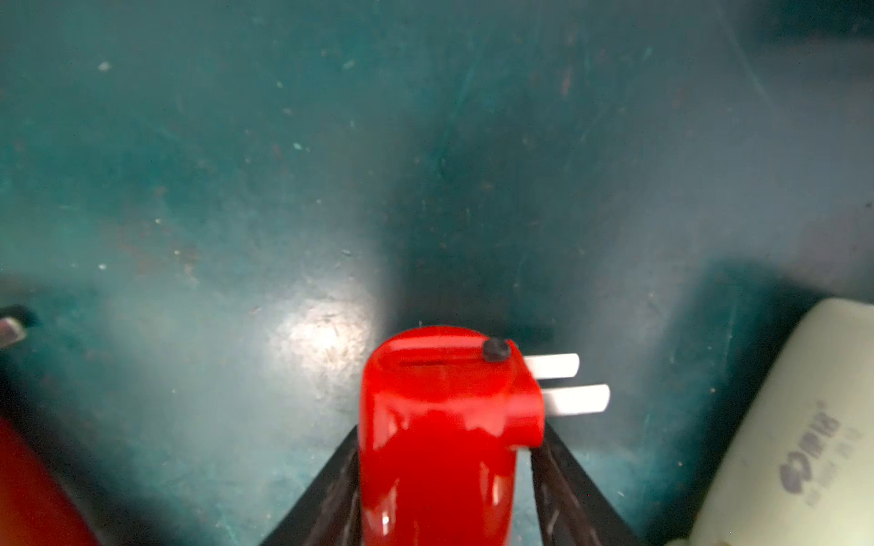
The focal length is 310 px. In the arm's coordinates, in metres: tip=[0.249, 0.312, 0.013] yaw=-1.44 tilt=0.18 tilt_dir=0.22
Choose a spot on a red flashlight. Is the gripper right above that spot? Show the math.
Red flashlight: at (435, 426)
Where the gripper would land: (448, 441)
Gap right in the image: about -0.002 m
Gap up in the image: about 0.028 m
Image right, in the arm's axes = (cos(yaw), sin(yaw)) = (cos(-1.44), sin(-1.44)) = (0.130, -0.991)
Image up, in the arm's axes = (-sin(yaw), cos(yaw)) = (0.991, 0.130)
Move = gap right * image right + gap up * image up = -0.002 * (0.130, -0.991) + 0.028 * (0.991, 0.130) = (0.027, 0.006) m
Goal = tip + move = (0.249, 0.312) + (0.027, 0.006) = (0.276, 0.318) m
Distance to move = sqrt(0.027^2 + 0.006^2) = 0.028 m
Lined up (within 0.02 m)? 0.028 >= 0.02, so no
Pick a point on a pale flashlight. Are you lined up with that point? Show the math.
Pale flashlight: at (780, 448)
Where the gripper would land: (448, 441)
Gap right in the image: about 0.082 m
Gap up in the image: about 0.013 m (measured parallel to the ground, though from here the point appears below the landing spot)
Image right, in the arm's axes = (cos(yaw), sin(yaw)) = (cos(-1.44), sin(-1.44)) = (0.130, -0.991)
Image up, in the arm's axes = (-sin(yaw), cos(yaw)) = (0.991, 0.130)
Move = gap right * image right + gap up * image up = 0.082 * (0.130, -0.991) + 0.013 * (0.991, 0.130) = (0.024, -0.080) m
Goal = tip + move = (0.249, 0.312) + (0.024, -0.080) = (0.273, 0.232) m
Distance to move = sqrt(0.024^2 + (-0.080)^2) = 0.084 m
Lined up (within 0.02 m)? 0.084 >= 0.02, so no
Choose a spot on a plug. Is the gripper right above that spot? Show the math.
Plug: at (576, 401)
Where the gripper would land: (448, 441)
Gap right in the image: about 0.038 m
Gap up in the image: about 0.014 m
Image right, in the arm's axes = (cos(yaw), sin(yaw)) = (cos(-1.44), sin(-1.44)) = (0.130, -0.991)
Image up, in the arm's axes = (-sin(yaw), cos(yaw)) = (0.991, 0.130)
Move = gap right * image right + gap up * image up = 0.038 * (0.130, -0.991) + 0.014 * (0.991, 0.130) = (0.019, -0.036) m
Goal = tip + move = (0.249, 0.312) + (0.019, -0.036) = (0.268, 0.276) m
Distance to move = sqrt(0.019^2 + (-0.036)^2) = 0.041 m
Lined up (within 0.02 m)? 0.041 >= 0.02, so no
